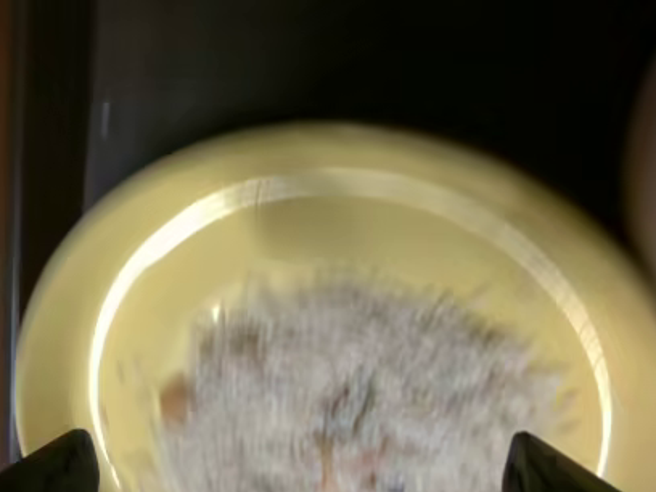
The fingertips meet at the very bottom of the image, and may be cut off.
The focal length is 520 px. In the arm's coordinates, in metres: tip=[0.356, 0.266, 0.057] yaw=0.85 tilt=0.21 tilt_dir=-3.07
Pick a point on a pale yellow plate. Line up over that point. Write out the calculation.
Pale yellow plate: pixel (275, 203)
Spot straight below the gripper: (325, 354)
Error right in the image ≈ -0.014 m
Error up in the image ≈ 0.043 m
Image right, in the arm's axes = (cos(yaw), sin(yaw)) = (cos(0.85), sin(0.85)) = (0.660, 0.751)
Image up, in the arm's axes = (-sin(yaw), cos(yaw)) = (-0.751, 0.660)
Move = error right × image right + error up × image up = -0.014 × (0.660, 0.751) + 0.043 × (-0.751, 0.660) = (-0.042, 0.018) m
Goal = tip + move = (0.356, 0.266) + (-0.042, 0.018) = (0.314, 0.284) m
Length of the move = √((-0.042)² + 0.018²) = 0.046 m
Lined up before the move (within 0.02 m)? 0.046 ≥ 0.02, so no
